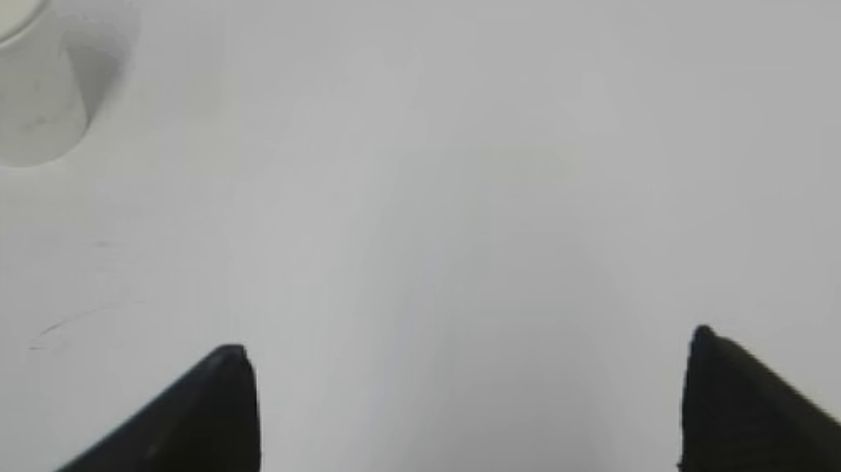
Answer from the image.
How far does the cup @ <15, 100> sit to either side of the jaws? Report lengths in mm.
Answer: About 204 mm to the left.
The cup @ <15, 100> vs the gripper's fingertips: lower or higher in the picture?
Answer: The cup @ <15, 100> is higher in the picture.
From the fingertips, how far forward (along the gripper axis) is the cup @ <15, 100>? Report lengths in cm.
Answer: 27.2 cm ahead.
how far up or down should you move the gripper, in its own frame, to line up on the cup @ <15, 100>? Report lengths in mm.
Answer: You'd move 29 mm down.
